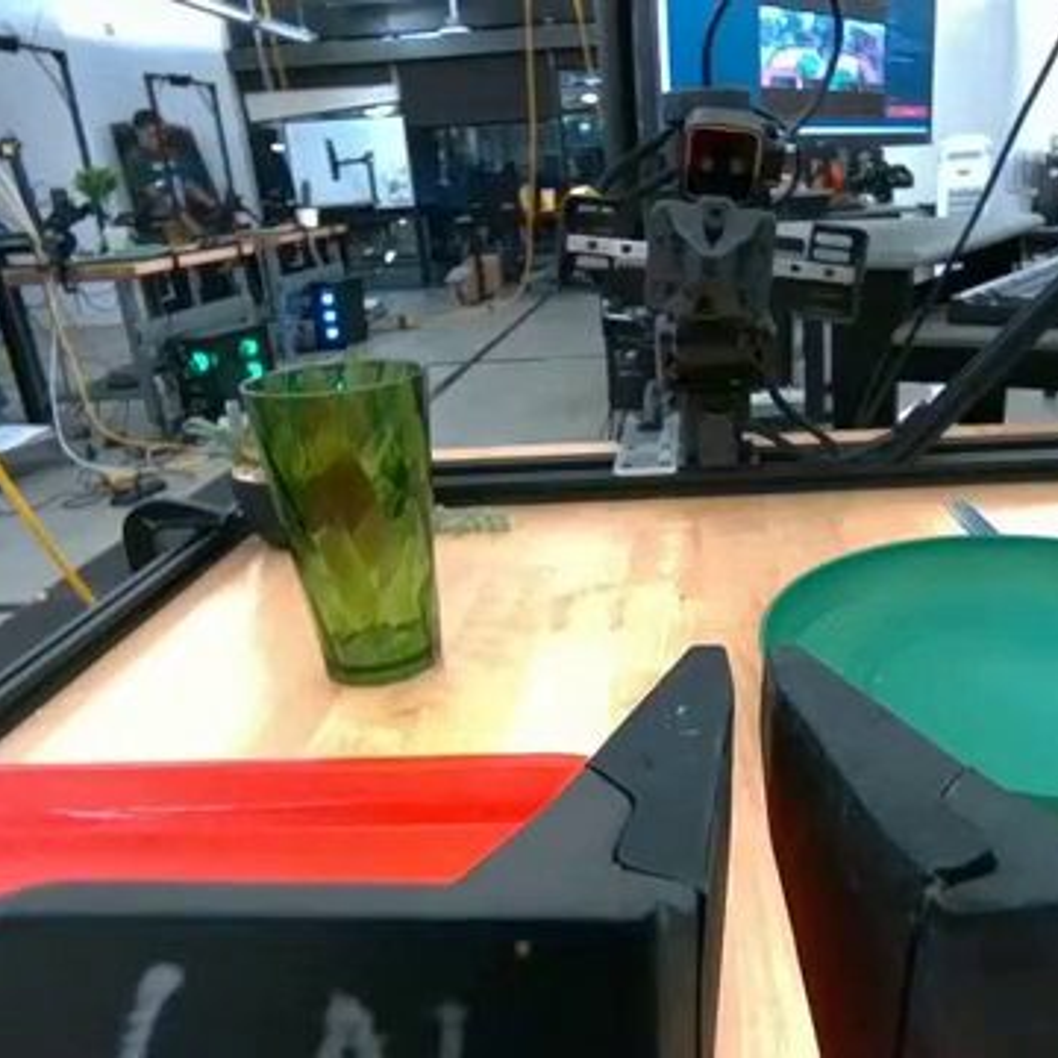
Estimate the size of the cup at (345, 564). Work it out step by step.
Physical size ~ 17.2 cm
Edge pixels: (332, 361), (354, 684)
Size in the image = sqrt((354 - 332)**2 + (684 - 361)**2) = 324 px
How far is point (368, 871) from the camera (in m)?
0.36
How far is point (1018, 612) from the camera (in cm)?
51.4
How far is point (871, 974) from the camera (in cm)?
7.2
